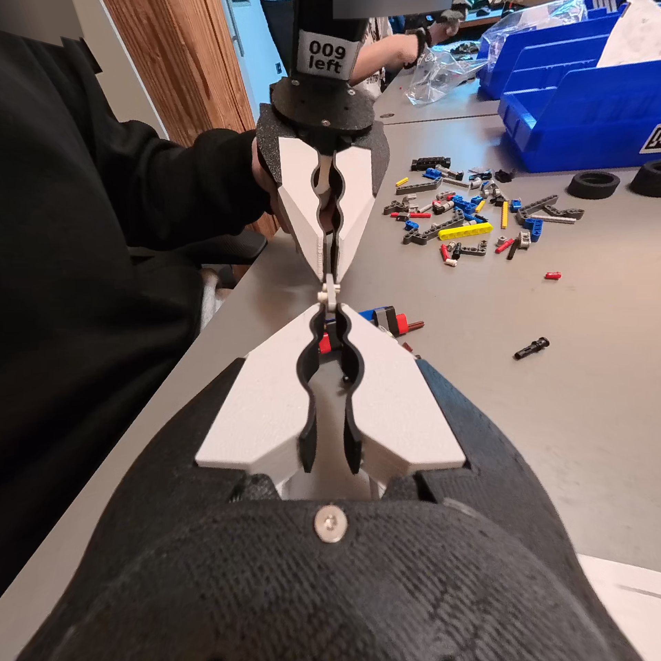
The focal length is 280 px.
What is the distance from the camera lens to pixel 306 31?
0.17m

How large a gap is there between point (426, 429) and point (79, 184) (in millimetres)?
293

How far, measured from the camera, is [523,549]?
0.05 meters

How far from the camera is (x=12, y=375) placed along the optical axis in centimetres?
17.4

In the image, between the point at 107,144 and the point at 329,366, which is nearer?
the point at 329,366

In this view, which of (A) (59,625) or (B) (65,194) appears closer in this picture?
(A) (59,625)

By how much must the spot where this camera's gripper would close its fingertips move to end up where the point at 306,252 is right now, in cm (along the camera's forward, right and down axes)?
(0.9, -1.4, -3.1)

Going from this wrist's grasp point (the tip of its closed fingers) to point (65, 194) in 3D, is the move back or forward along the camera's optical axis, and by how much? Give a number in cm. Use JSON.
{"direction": "forward", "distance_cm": 5.1}

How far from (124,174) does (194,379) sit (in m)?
0.24

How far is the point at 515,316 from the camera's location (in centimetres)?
21.9

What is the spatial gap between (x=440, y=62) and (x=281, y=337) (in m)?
0.85

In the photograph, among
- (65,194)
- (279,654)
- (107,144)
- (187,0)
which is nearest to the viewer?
(279,654)

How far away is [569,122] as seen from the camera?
32.0cm

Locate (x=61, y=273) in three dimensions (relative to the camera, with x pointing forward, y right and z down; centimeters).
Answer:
(19.8, -19.2, -4.0)

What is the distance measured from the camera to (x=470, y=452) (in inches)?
2.58

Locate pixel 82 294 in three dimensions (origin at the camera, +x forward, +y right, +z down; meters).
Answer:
(0.209, -0.187, -0.027)

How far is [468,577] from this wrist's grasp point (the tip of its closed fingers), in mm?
123

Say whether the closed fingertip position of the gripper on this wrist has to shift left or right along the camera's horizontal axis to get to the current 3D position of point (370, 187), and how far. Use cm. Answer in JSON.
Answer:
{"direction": "right", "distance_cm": 2.6}

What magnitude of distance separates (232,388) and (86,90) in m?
0.34

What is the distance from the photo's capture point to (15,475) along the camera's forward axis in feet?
0.59

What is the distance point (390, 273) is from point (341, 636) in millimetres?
262

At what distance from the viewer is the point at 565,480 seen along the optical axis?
14.4 cm

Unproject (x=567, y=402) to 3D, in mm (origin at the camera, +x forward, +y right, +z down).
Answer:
(169, 145, 44)

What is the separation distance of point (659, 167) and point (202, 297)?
0.54 meters

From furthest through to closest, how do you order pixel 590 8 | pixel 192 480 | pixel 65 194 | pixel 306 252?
pixel 590 8 → pixel 65 194 → pixel 306 252 → pixel 192 480

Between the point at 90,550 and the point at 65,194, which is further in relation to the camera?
the point at 65,194

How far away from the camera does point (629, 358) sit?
0.597 ft
